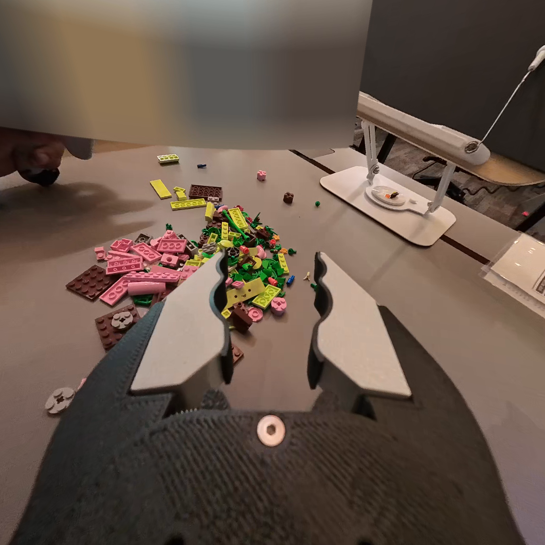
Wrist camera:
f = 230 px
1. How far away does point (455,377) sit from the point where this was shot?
Around 0.220 meters.
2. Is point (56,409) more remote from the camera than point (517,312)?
no
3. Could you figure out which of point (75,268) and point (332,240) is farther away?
Point (332,240) is further away.
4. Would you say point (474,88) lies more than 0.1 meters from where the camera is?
yes
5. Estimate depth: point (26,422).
Estimated at 0.152 meters.
